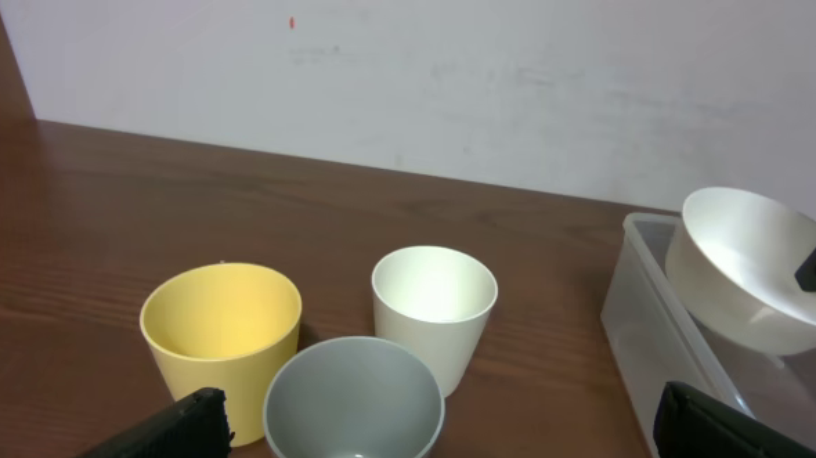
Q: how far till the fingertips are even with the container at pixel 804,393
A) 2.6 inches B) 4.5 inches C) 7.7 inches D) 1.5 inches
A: C
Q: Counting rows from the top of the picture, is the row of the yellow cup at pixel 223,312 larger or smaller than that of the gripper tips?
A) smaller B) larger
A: A
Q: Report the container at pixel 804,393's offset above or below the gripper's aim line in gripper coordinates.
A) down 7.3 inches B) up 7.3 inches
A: A
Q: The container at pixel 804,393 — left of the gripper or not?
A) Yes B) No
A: B
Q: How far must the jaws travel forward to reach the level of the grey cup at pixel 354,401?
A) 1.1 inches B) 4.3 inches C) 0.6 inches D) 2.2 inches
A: B
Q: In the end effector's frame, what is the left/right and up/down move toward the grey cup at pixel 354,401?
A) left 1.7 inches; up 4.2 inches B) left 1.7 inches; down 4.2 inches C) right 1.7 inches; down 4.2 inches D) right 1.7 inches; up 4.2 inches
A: B
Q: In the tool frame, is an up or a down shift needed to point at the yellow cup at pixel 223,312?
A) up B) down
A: B
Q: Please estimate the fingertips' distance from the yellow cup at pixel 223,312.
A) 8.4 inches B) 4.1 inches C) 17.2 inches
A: A
